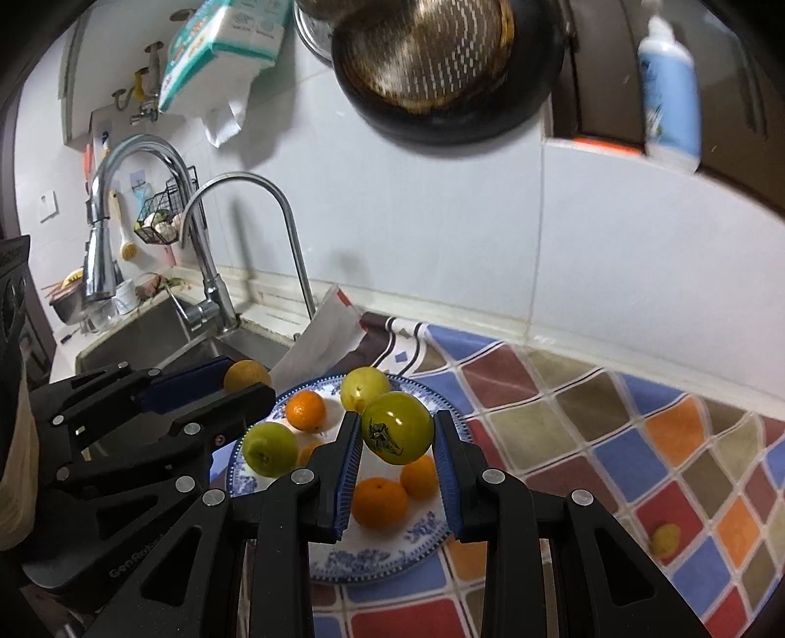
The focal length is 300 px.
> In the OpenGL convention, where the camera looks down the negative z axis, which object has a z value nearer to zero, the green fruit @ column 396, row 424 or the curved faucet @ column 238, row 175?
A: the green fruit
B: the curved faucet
A
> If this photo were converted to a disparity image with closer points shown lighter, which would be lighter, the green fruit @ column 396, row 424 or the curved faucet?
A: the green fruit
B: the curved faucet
A
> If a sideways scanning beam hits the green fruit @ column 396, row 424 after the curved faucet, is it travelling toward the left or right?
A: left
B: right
B
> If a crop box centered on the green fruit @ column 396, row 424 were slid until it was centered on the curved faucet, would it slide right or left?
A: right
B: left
B
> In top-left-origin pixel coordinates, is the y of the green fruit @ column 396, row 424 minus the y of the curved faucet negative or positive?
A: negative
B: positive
B
